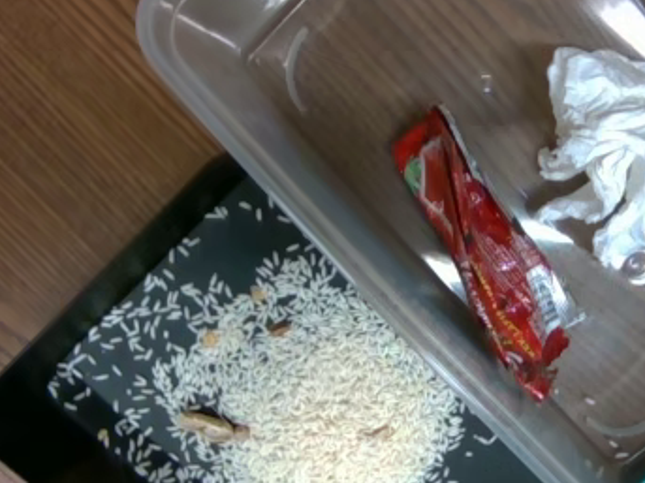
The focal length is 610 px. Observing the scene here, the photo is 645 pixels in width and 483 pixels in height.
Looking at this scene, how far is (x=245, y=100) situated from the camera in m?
0.268

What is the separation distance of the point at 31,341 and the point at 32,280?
31 millimetres

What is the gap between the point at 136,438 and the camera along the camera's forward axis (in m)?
0.333

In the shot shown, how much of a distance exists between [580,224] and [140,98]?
22.2cm

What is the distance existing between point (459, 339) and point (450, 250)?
0.046 m

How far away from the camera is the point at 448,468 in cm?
31.8

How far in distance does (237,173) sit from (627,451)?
9.98 inches

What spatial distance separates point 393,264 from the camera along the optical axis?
0.893ft

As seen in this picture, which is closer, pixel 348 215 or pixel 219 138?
pixel 219 138

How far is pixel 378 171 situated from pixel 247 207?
0.218 feet

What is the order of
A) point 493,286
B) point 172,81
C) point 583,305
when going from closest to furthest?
point 172,81, point 493,286, point 583,305

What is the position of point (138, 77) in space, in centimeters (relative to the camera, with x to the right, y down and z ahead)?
(-8.4, -7.6, 30.8)

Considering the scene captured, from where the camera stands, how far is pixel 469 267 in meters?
0.272

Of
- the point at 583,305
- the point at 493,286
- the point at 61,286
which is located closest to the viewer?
the point at 493,286

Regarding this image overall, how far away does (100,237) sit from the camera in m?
0.321

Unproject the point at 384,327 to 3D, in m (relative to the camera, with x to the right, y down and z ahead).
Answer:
(0.032, 0.044, 0.310)

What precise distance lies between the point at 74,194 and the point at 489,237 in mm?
201

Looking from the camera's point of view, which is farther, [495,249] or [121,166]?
[121,166]

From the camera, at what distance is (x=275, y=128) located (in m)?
0.287

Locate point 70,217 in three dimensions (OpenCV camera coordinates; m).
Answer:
(-0.120, -0.011, 0.321)

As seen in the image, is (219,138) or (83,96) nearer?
(219,138)

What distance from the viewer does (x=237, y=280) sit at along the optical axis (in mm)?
314

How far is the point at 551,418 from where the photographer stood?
29.3 cm
